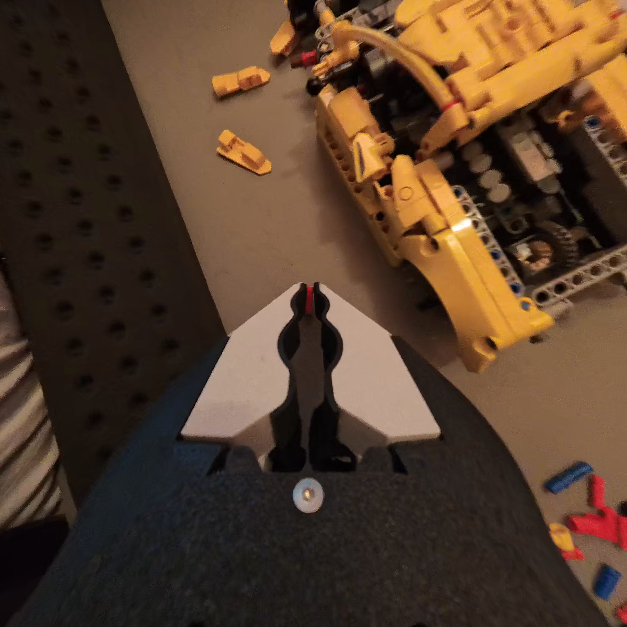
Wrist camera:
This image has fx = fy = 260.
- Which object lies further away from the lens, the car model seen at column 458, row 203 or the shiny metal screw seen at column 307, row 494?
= car model
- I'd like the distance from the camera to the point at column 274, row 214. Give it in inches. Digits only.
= 6.7
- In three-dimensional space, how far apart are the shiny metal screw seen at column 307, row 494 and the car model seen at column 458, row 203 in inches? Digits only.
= 4.8
